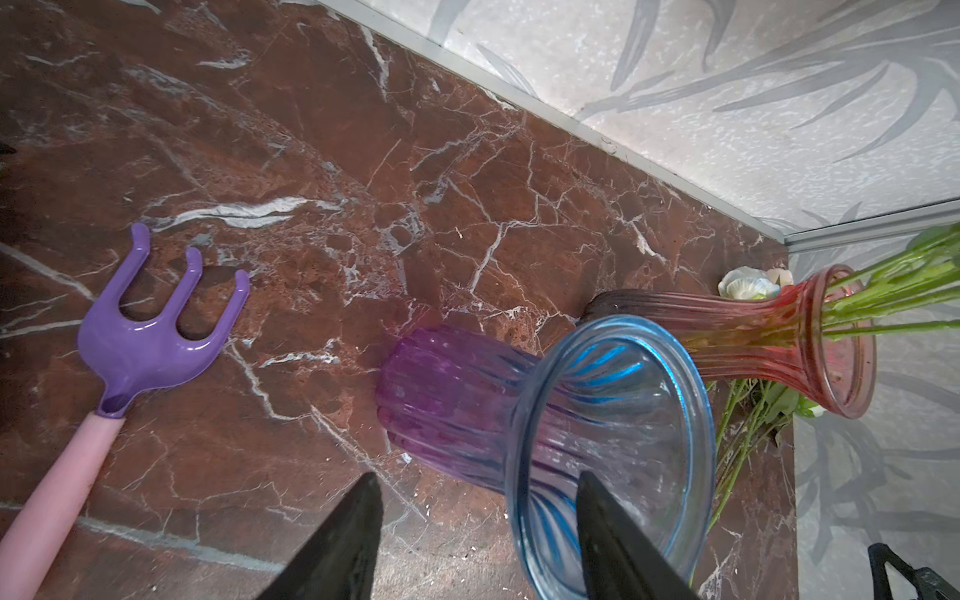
Which way would a fan aimed from the purple plastic fork at [138, 355] at the red vase at [745, 338] push the air, right or left as seen by the camera?
Right
In the camera image, which side of the red vase at [745, 338], left or right, is the one nearer the gripper?
Left
If air were blown at the purple plastic fork at [138, 355] from the photo's middle outward, which way would the purple plastic fork at [138, 355] be pushed, left or right?
Left
